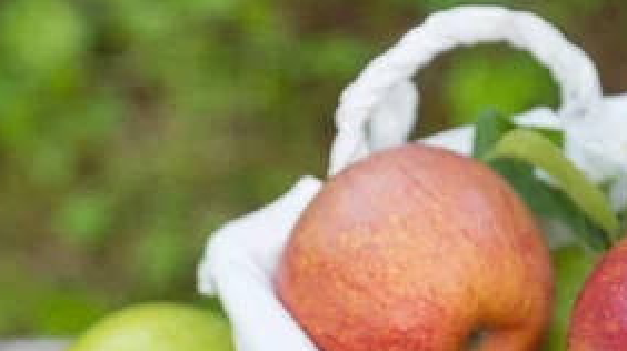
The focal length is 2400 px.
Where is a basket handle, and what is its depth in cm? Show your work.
Location: (425, 47)
Opposite edges: (336, 109), (565, 38)
Apparent span = √((565 − 336)² + (109 − 38)²) = 240 px
Physical span ≈ 6.6 cm
Depth = focal length × physical span / apparent span = 2400 × 6.6 / 240 = 66.0 cm
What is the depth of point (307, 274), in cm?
63.5
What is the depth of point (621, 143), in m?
0.677
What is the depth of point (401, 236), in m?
0.624
